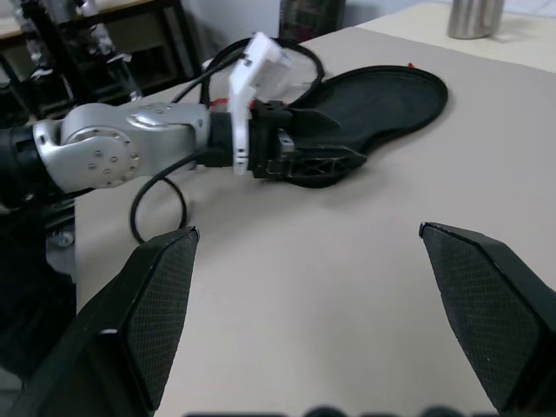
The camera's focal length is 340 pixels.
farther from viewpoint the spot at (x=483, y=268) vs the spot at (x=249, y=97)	the spot at (x=249, y=97)
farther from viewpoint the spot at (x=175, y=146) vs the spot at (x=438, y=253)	the spot at (x=175, y=146)
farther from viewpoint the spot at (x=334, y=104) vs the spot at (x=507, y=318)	the spot at (x=334, y=104)
